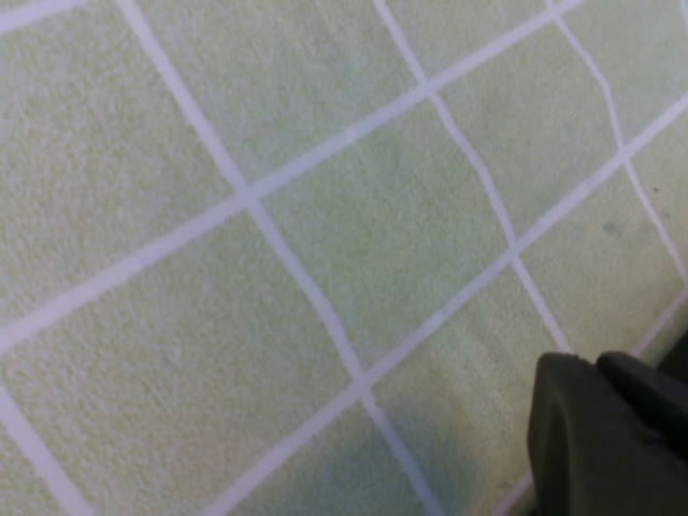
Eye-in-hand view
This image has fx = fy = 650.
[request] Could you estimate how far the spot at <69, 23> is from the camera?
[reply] I'd estimate 10.1 centimetres.
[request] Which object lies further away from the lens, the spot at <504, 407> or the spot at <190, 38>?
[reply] The spot at <504, 407> lies farther out.
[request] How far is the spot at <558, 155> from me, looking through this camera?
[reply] About 15.0 centimetres.
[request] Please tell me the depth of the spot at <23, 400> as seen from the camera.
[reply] Roughly 9.0 centimetres.
